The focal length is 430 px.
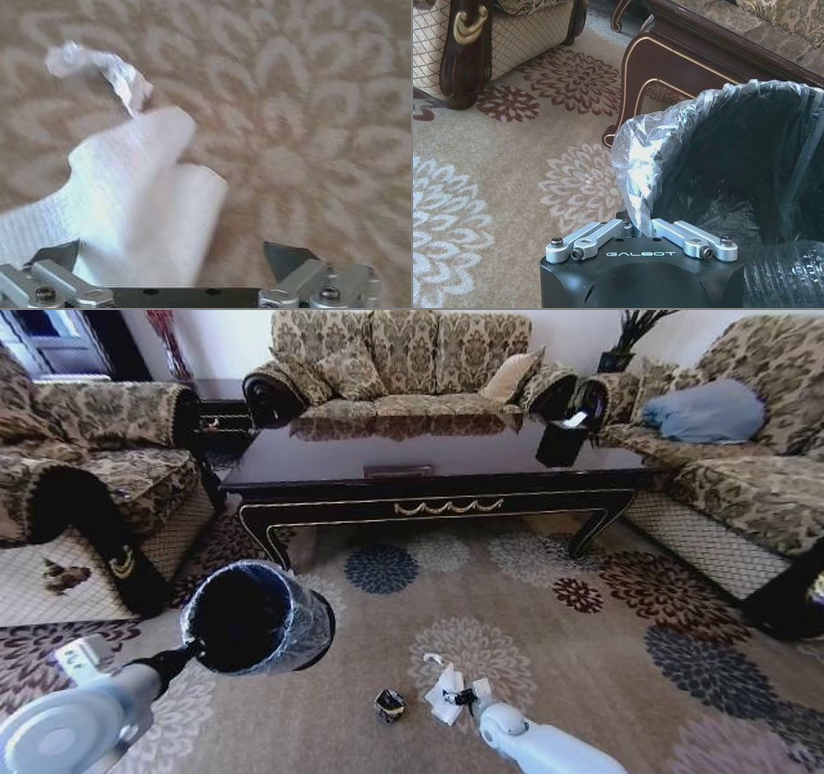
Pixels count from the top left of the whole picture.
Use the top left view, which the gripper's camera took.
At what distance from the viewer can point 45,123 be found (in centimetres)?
26.8

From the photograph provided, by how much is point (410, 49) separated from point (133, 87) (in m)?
0.256

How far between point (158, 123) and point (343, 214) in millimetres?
129

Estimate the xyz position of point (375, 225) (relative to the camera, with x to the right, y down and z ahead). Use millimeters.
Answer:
(104, 45, 277)

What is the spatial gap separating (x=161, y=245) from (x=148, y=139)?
7.0 cm

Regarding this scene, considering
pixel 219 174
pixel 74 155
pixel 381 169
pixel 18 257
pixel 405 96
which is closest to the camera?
pixel 18 257

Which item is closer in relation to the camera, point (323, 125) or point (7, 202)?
point (7, 202)

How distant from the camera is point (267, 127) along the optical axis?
30.7cm

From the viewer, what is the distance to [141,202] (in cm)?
23.3

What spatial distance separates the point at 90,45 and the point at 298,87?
0.536 feet

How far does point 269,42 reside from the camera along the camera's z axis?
1.193 ft

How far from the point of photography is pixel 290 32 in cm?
37.8

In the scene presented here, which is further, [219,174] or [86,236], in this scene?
[219,174]

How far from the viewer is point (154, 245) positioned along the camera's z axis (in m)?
0.225

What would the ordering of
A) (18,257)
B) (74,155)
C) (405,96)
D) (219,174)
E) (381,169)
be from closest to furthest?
(18,257), (74,155), (219,174), (381,169), (405,96)

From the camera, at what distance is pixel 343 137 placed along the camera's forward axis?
0.316 metres

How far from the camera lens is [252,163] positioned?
0.936 feet

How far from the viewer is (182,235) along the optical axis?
0.234 m

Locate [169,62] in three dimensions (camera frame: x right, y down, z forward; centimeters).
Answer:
(-2.8, -7.0, 32.5)

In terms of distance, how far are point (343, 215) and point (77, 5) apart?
259mm

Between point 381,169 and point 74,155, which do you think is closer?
point 74,155

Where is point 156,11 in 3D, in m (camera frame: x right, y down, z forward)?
(-0.042, -0.122, 0.359)

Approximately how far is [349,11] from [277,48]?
0.334 feet
